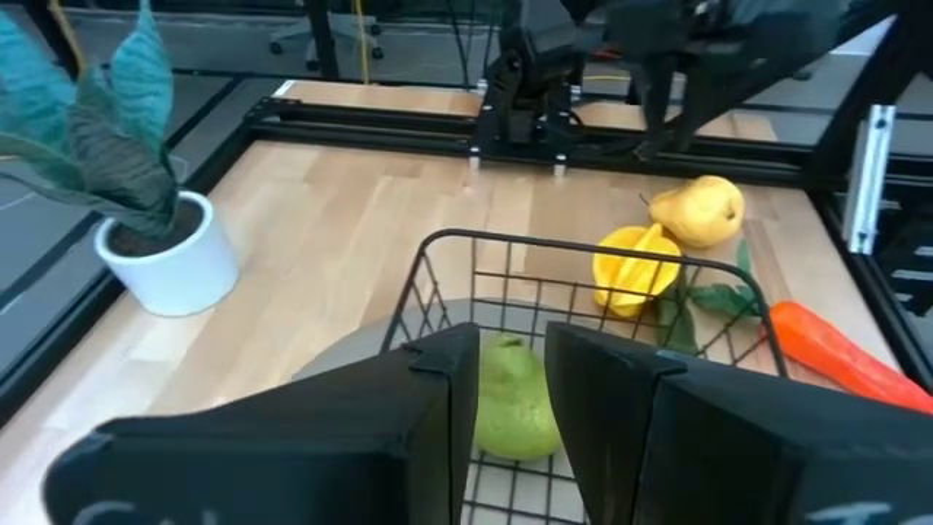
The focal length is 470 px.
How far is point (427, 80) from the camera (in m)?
2.62
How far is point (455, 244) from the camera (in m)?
0.50
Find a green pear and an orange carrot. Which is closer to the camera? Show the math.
Green pear: pixel (516, 425), depth ≈ 30.7 cm
Orange carrot: pixel (814, 343), depth ≈ 38.1 cm
Depths: 30.7 < 38.1
Closer to the camera: green pear
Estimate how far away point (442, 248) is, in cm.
50.0
